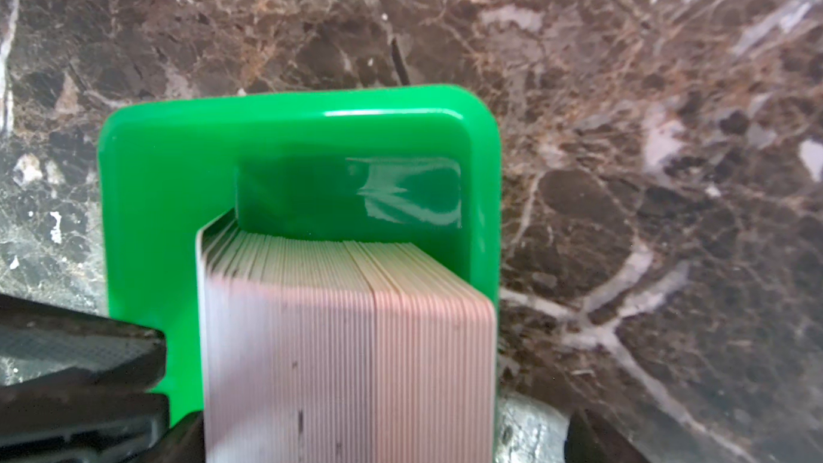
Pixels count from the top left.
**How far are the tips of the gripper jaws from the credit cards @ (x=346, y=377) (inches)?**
About 1.2 in.

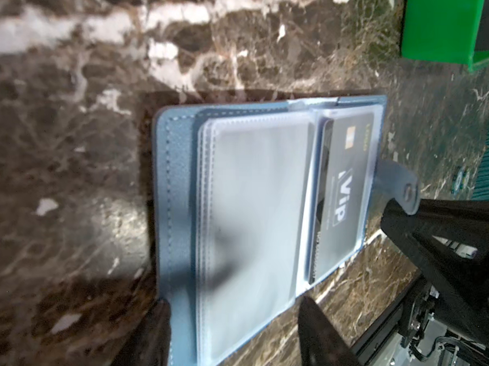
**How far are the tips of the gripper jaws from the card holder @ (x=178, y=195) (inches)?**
About 1.7 in.

